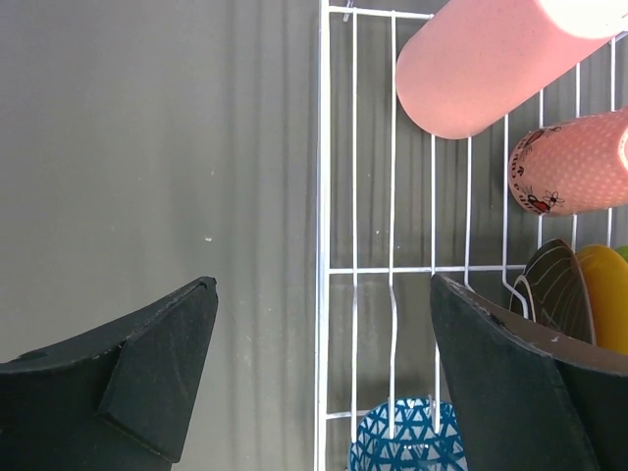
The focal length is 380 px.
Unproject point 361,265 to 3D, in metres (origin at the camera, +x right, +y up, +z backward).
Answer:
(0.033, -0.023, -0.301)

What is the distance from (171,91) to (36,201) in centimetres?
12.3

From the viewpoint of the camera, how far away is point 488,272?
31.4cm

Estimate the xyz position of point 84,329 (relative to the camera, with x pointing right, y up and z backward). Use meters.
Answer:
(-0.170, -0.068, -0.276)

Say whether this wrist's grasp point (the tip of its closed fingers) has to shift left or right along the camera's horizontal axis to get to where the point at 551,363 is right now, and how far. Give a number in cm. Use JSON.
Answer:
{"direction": "right", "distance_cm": 4.1}

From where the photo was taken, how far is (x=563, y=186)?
0.25 metres

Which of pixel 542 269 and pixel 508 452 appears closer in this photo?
pixel 508 452

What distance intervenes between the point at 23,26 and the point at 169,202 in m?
0.15

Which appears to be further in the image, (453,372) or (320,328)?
(320,328)

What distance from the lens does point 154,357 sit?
97mm

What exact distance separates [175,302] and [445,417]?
0.25 meters

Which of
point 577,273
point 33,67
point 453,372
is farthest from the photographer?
point 33,67

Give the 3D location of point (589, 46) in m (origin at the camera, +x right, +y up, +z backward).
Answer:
(0.120, 0.084, -0.169)

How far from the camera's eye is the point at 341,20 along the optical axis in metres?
0.29

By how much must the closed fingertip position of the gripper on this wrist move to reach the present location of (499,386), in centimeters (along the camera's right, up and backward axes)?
(4.1, -1.6, 6.1)

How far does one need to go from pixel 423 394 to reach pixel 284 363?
118 millimetres

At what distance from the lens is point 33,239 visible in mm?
269

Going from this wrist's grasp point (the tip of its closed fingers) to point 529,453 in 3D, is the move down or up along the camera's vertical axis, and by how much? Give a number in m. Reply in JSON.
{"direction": "down", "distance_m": 0.025}

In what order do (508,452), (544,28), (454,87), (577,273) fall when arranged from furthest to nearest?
(454,87), (577,273), (544,28), (508,452)

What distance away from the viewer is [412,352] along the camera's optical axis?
1.017 ft

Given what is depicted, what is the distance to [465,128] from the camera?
0.873 ft

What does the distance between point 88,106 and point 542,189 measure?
0.32 m

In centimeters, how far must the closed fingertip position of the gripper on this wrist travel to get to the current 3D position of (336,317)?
15.8

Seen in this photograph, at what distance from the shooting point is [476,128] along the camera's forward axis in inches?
10.54

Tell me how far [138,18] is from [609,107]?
0.39 meters

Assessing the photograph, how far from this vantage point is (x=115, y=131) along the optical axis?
0.27 m

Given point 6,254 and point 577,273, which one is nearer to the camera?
point 577,273
